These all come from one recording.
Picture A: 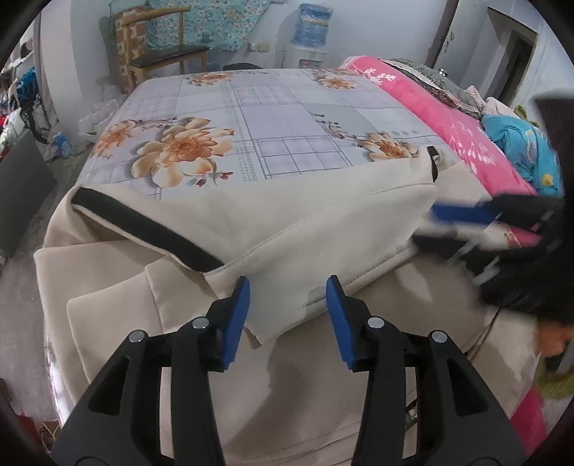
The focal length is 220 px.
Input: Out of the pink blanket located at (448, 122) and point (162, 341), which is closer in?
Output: point (162, 341)
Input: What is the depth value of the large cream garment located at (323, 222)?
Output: about 13.7 centimetres
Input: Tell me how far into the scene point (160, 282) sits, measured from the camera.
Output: about 10.8 centimetres
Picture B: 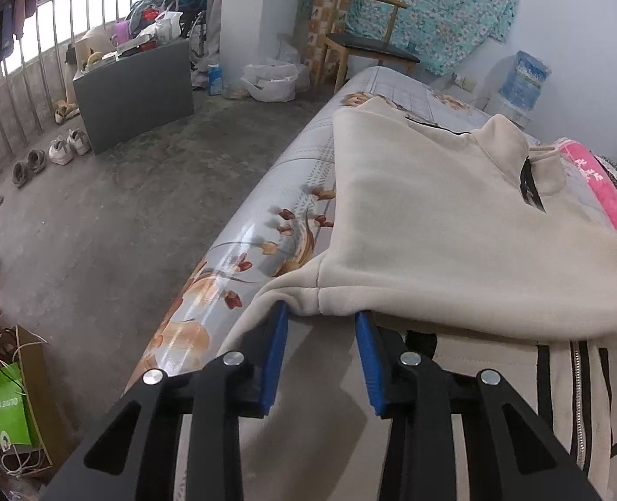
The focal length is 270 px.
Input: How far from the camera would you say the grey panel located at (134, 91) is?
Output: about 84.0 centimetres
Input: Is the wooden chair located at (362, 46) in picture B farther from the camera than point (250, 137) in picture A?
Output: yes
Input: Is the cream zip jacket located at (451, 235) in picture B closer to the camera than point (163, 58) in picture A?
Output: yes
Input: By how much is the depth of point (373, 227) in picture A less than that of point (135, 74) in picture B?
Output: 63.8 centimetres
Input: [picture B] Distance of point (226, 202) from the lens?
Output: about 83.4 centimetres
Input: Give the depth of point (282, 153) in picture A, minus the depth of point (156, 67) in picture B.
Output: -59.5 centimetres
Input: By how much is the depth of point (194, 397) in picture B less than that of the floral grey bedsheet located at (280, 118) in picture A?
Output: 21.9 centimetres
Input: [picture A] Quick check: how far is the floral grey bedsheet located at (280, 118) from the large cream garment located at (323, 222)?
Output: about 20.8 centimetres
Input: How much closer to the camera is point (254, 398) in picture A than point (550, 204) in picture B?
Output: 15.3 centimetres
